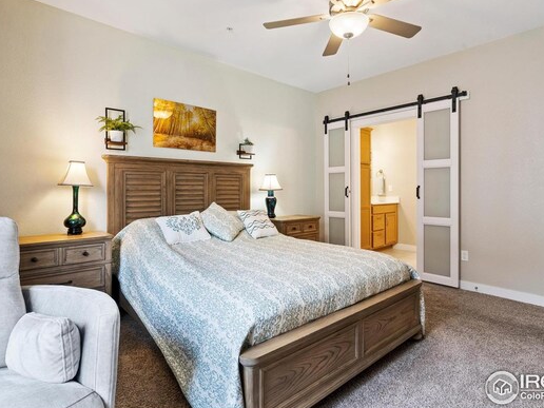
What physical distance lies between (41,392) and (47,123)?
8.28ft

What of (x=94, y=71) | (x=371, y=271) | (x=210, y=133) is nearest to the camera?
(x=371, y=271)

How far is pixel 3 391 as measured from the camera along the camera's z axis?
108cm

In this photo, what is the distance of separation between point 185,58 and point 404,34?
2.43 m

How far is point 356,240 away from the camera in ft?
15.7

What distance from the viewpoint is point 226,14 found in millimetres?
2838

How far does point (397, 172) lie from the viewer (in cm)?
627

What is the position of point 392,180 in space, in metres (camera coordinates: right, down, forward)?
(2.52, -0.48, 6.39)

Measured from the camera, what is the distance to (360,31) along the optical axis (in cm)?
216

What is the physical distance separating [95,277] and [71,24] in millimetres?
2341

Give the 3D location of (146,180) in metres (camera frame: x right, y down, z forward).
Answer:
(-1.33, -0.25, 3.30)

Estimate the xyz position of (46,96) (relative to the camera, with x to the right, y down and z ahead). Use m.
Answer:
(-2.02, -0.97, 2.80)

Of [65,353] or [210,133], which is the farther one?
[210,133]

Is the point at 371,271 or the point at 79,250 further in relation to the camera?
the point at 79,250

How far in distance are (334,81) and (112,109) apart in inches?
122

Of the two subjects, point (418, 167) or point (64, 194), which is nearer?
point (64, 194)

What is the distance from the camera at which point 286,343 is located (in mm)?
1477

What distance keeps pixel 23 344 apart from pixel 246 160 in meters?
3.31

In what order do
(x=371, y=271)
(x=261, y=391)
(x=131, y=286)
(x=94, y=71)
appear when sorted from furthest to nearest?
1. (x=94, y=71)
2. (x=131, y=286)
3. (x=371, y=271)
4. (x=261, y=391)

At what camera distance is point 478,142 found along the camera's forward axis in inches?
136

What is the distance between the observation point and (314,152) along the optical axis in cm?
522

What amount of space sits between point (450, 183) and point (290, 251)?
91.9 inches

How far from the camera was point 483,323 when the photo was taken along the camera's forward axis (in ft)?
8.85
